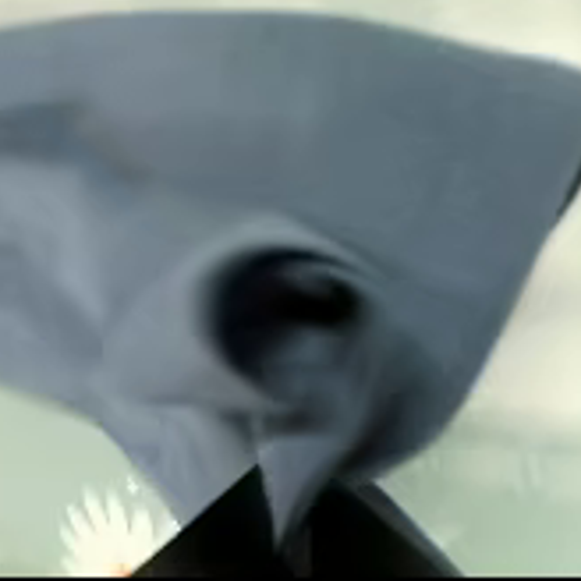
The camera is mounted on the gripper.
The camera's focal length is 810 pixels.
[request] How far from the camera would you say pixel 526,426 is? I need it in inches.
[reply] 10.2
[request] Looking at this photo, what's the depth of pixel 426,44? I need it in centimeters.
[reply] 22.9
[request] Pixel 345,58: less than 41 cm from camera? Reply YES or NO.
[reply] YES
